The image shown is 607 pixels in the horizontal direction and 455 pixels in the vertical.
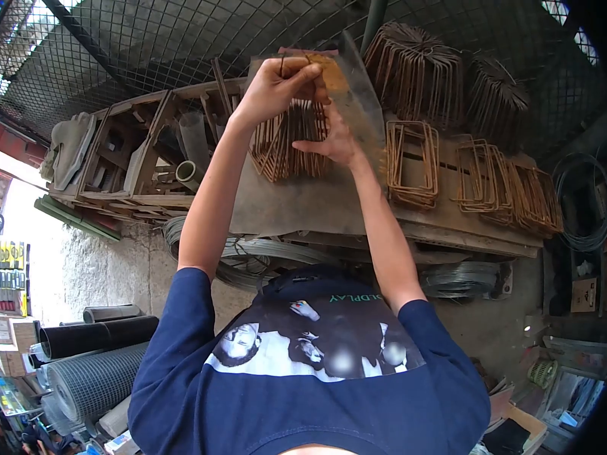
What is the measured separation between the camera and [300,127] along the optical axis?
1.156 ft

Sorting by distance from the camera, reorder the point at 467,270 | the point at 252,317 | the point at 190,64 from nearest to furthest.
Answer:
the point at 252,317, the point at 467,270, the point at 190,64

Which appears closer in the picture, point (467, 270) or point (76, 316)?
point (467, 270)

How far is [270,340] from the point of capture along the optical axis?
0.25m

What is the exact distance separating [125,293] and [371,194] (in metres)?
2.09

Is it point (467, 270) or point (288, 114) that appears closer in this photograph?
point (288, 114)

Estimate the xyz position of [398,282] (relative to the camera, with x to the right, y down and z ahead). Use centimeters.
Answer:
(15.9, 9.0, 35.9)

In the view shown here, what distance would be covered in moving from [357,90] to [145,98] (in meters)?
1.06

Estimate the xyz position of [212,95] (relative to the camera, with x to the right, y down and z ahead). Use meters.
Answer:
(-0.418, -0.632, 0.921)

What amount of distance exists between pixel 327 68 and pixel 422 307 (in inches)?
27.43

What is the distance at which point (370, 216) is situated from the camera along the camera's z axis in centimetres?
39.7

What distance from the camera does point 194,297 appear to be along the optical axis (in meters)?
0.26

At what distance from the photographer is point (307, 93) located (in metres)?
0.28

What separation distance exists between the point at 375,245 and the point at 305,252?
0.56m

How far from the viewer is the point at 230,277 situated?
1239 millimetres

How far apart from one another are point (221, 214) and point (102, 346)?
1445 millimetres

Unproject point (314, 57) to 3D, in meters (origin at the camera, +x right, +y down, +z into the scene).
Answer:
(0.048, -0.548, 0.609)

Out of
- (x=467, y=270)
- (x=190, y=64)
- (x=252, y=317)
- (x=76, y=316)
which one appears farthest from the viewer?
(x=76, y=316)

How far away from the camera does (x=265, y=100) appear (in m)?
0.25

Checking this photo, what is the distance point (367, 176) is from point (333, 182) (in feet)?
0.44

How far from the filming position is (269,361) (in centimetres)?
21.1

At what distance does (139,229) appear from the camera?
1.62m

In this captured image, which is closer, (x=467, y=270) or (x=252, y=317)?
(x=252, y=317)
